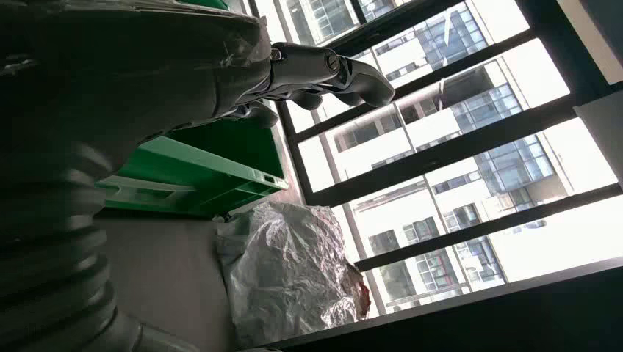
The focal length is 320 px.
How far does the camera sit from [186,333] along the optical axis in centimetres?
28.9
